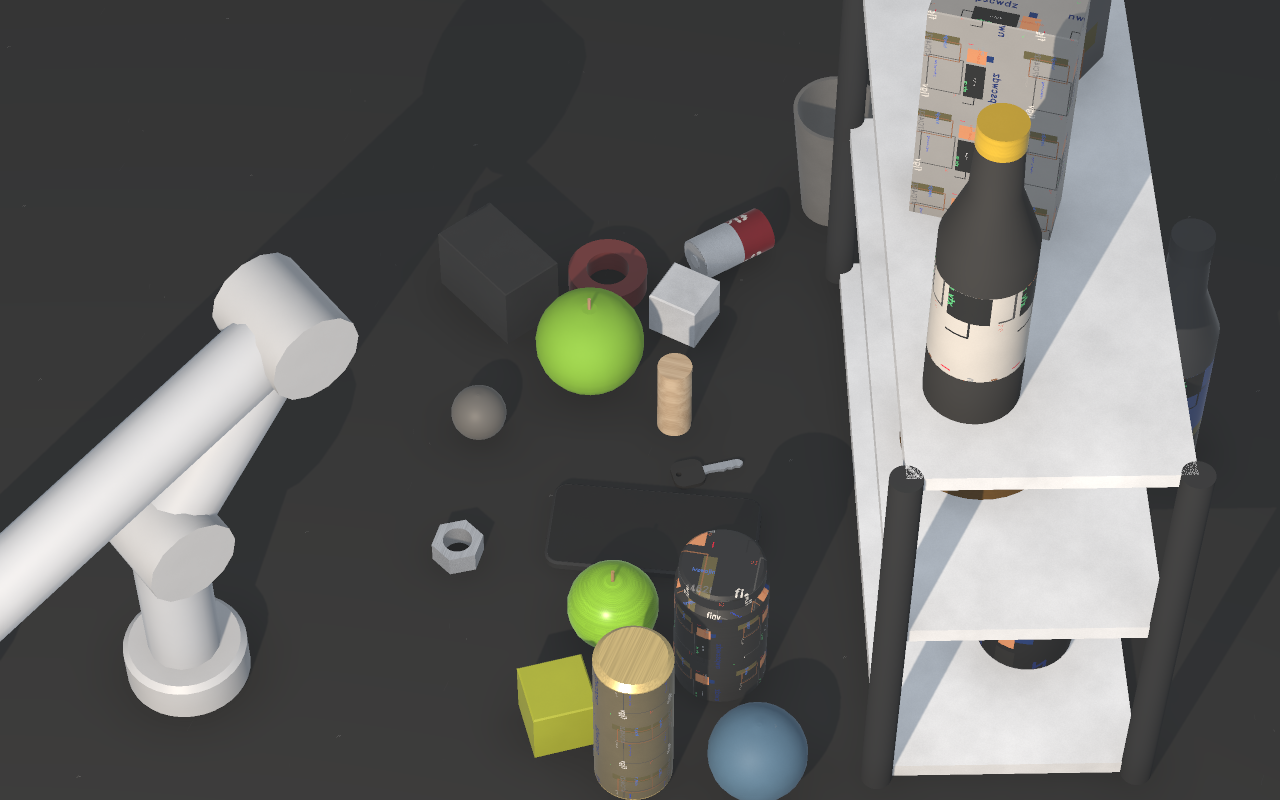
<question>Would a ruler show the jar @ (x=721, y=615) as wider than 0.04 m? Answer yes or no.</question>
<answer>Yes</answer>
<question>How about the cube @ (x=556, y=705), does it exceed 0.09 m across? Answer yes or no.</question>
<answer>No</answer>
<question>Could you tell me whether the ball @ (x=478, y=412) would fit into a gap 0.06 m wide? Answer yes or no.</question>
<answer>Yes</answer>
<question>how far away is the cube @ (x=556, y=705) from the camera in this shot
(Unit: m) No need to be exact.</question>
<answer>2.2</answer>
